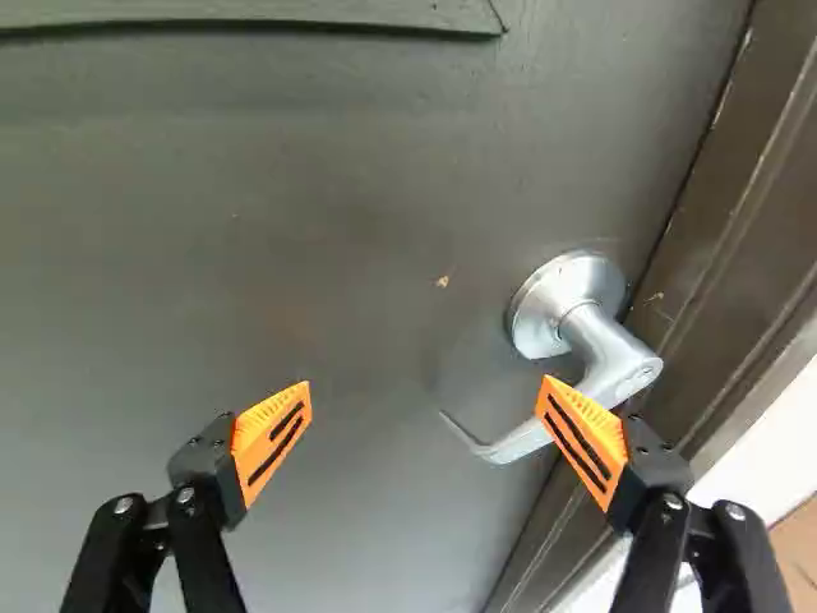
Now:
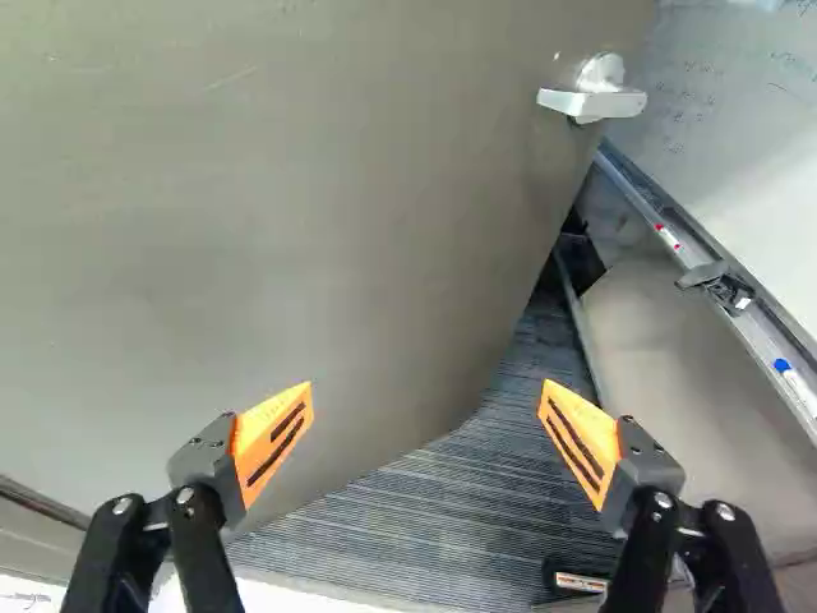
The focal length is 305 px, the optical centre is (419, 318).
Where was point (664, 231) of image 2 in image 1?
hidden
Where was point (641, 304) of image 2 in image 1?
hidden
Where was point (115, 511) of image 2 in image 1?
on the gripper
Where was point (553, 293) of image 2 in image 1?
hidden
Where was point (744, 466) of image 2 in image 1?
hidden
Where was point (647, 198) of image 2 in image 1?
hidden
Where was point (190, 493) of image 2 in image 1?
on the gripper
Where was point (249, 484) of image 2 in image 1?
on the gripper
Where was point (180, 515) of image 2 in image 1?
on the gripper
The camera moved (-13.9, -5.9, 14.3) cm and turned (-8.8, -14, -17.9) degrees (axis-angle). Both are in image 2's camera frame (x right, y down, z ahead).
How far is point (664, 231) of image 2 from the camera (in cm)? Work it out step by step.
Match in image 1: hidden, so can't triangulate
Depth by eye: about 88.3 cm
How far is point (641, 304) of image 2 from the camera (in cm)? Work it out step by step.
Match in image 1: hidden, so can't triangulate
Depth by eye: about 121.6 cm
